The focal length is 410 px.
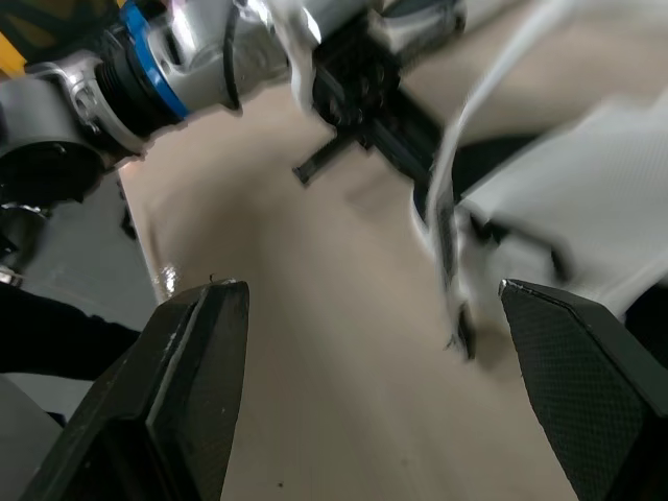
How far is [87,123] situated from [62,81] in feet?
0.10

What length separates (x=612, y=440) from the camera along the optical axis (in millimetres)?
62

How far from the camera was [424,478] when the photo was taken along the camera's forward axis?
0.16 metres

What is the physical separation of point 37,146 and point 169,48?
10.2 centimetres

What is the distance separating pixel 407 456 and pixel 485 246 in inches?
3.68

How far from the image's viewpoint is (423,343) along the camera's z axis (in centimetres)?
19.3

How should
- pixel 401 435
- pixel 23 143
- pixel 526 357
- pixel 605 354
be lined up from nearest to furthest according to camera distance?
pixel 605 354 → pixel 526 357 → pixel 401 435 → pixel 23 143

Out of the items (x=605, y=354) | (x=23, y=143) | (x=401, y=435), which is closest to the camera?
(x=605, y=354)

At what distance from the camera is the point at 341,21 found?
7.40 inches

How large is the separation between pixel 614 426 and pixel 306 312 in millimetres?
183

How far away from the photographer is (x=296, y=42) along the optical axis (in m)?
0.19

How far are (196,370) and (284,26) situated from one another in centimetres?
16.9

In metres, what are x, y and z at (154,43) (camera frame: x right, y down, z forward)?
(-0.106, -0.123, 0.240)

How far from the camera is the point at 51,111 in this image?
254mm

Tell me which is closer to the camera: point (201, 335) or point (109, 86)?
point (201, 335)

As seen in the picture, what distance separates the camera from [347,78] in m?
0.20

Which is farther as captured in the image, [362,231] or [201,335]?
[362,231]

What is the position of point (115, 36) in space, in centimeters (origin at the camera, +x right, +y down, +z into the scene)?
(-13.5, -13.2, 24.9)

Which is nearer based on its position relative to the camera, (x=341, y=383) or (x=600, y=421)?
(x=600, y=421)

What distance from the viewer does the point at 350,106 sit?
0.686 feet

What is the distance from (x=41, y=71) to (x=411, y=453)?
0.31 m

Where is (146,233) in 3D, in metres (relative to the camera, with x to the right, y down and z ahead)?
(-0.162, -0.015, 0.351)

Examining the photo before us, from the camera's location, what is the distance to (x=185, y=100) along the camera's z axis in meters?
0.26
